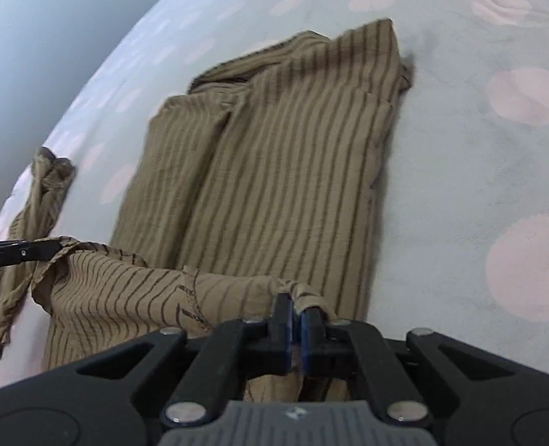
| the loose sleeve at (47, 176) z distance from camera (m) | 0.60 |
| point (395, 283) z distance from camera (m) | 0.25 |
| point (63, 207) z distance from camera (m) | 0.66 |
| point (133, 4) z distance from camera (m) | 2.18 |
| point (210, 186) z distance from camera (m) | 0.33 |
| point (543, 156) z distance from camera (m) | 0.23 |
